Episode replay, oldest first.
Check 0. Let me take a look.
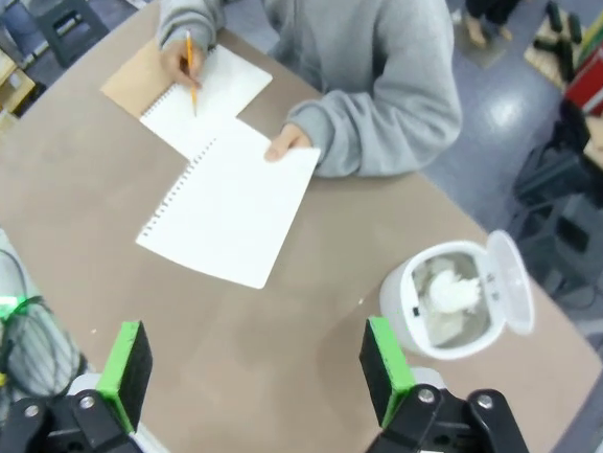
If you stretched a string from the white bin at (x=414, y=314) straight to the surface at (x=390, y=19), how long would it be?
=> 40.2 centimetres
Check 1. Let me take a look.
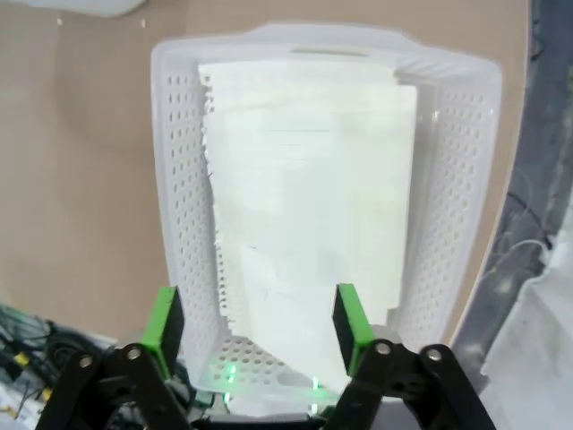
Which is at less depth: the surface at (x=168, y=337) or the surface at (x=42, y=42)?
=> The surface at (x=168, y=337)
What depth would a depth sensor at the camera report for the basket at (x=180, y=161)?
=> 21.7 centimetres
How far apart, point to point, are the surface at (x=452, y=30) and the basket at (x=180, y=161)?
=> 23.6 centimetres
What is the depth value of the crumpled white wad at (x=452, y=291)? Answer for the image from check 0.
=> 42.6 centimetres
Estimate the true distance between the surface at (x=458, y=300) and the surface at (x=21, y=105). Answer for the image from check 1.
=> 51.5 centimetres
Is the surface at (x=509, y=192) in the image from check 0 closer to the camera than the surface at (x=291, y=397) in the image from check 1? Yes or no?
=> No
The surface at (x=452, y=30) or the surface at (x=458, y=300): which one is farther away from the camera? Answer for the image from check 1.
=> The surface at (x=458, y=300)
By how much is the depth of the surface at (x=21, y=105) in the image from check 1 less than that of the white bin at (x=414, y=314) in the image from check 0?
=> 15.8 centimetres
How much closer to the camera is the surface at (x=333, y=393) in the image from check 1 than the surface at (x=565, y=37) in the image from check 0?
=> 144.9 centimetres
